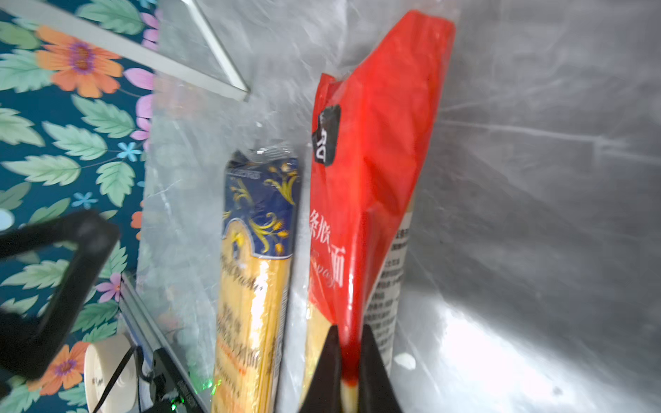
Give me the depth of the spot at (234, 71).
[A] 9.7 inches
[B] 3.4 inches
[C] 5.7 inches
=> A
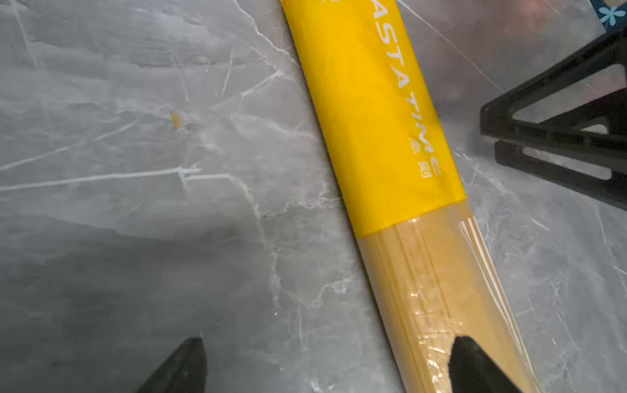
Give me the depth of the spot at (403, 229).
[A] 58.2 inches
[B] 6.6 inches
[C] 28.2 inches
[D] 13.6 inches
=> B
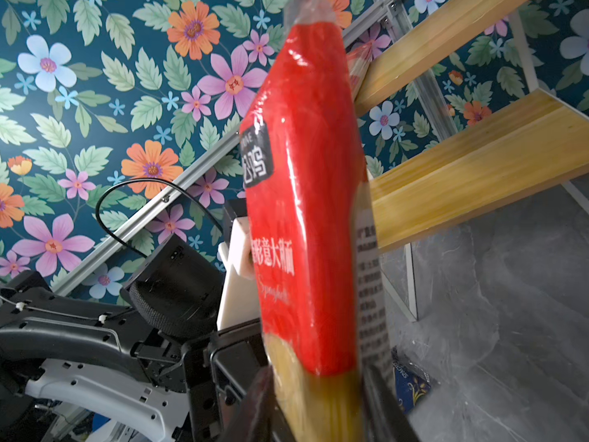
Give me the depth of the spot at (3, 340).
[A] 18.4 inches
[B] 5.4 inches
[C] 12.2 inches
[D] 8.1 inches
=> C
